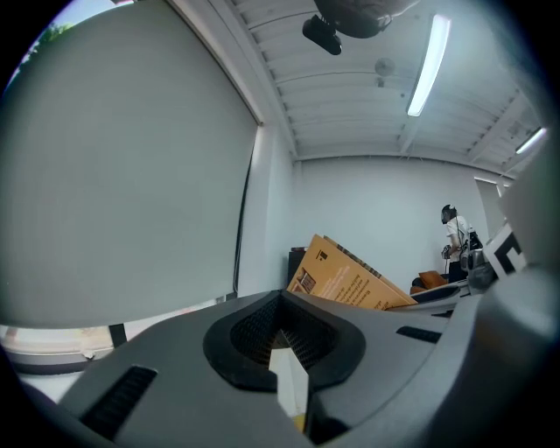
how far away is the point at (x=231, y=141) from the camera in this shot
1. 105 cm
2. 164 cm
1

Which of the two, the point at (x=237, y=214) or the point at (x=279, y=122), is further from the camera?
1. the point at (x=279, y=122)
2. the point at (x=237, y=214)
1

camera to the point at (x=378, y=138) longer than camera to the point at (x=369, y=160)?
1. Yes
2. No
2

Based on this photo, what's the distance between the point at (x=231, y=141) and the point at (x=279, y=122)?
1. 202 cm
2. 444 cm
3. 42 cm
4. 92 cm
4

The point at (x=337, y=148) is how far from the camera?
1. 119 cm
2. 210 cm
2

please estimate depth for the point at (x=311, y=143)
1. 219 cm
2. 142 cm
1

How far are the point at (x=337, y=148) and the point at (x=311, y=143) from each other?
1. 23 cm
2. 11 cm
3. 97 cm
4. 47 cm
4

